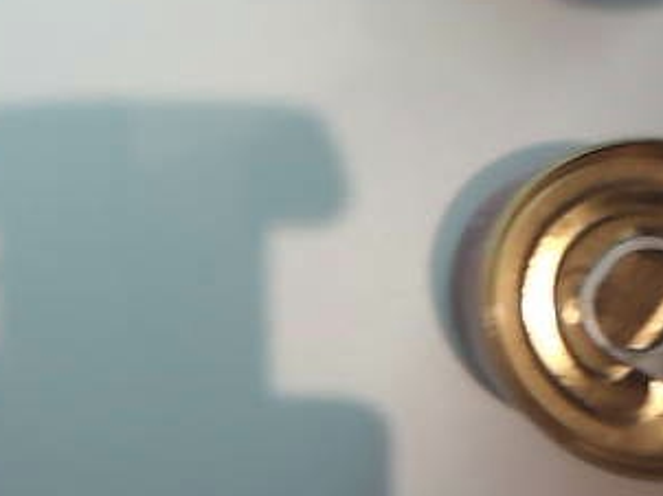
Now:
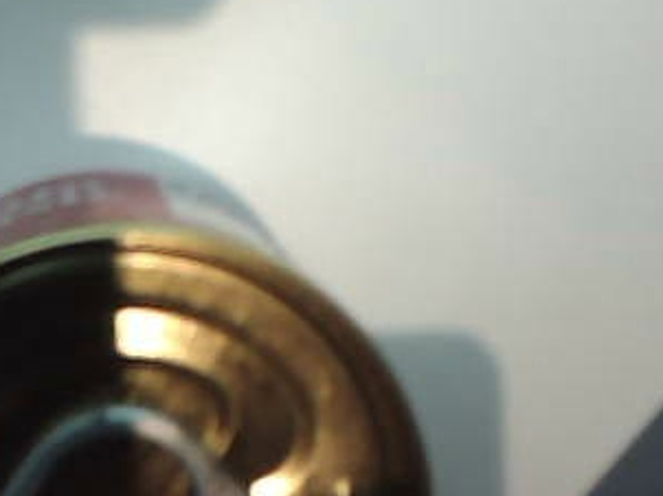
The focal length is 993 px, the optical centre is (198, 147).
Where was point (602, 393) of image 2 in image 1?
out of view
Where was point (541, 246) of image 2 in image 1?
out of view
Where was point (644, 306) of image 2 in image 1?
out of view
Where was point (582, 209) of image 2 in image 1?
out of view
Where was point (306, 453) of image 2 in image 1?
out of view
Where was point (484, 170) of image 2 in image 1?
out of view
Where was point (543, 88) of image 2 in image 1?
out of view
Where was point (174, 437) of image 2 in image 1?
out of view
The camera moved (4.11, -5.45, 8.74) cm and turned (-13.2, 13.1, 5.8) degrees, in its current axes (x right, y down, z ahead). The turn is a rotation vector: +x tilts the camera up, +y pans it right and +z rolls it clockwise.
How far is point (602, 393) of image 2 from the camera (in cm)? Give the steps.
Same point in image 1: out of view, so can't triangulate
Depth ≈ 13.0 cm
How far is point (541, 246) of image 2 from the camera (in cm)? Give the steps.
Same point in image 1: out of view, so can't triangulate
Depth ≈ 12.6 cm
